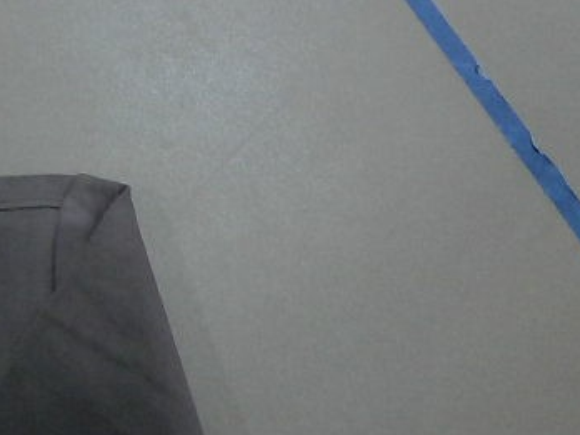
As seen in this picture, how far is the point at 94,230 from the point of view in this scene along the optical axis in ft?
0.948

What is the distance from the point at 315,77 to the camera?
0.321 metres

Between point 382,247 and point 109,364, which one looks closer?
point 109,364

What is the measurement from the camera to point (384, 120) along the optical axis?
1.033 ft

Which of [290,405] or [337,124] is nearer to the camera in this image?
[290,405]

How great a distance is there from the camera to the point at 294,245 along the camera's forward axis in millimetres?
293

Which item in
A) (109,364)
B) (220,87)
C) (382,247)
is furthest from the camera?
(220,87)

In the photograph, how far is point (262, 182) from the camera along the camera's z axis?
0.991 ft

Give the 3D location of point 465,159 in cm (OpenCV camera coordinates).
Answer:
(6.9, -2.3, 31.0)

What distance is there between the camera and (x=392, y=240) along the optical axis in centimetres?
29.6

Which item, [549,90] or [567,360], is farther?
[549,90]

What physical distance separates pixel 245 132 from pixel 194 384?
0.101 m

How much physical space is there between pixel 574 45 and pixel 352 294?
147 mm

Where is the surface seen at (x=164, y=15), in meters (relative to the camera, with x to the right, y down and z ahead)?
(-0.055, -0.088, 0.329)

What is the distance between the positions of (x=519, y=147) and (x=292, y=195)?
92 mm

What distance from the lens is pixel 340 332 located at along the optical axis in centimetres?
28.2

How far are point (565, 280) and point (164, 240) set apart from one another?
14.8 centimetres

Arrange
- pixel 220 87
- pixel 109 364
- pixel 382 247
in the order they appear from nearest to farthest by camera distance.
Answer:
pixel 109 364 → pixel 382 247 → pixel 220 87

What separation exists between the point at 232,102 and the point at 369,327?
105 mm

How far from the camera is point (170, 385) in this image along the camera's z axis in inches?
10.66

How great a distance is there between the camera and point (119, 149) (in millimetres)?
304

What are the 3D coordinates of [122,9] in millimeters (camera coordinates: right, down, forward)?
(-74, -92, 329)
